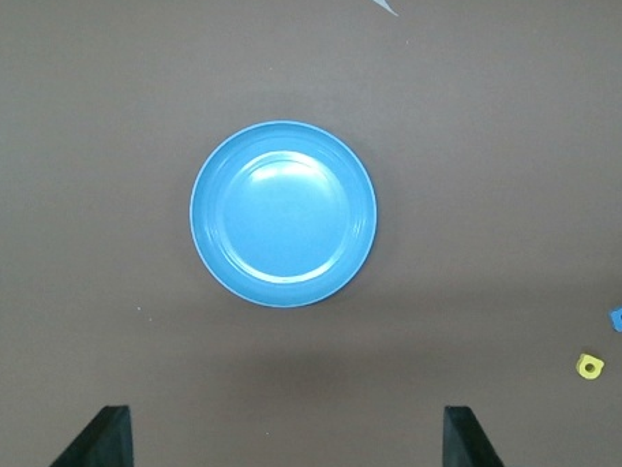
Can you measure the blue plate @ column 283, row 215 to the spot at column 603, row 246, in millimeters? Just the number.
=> 353
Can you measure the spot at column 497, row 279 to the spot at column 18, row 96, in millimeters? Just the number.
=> 567
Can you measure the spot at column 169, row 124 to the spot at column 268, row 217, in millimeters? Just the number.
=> 149
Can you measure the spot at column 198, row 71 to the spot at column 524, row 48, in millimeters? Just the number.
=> 353
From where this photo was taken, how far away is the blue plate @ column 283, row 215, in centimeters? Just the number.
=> 57.7
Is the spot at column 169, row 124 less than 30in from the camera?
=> Yes.
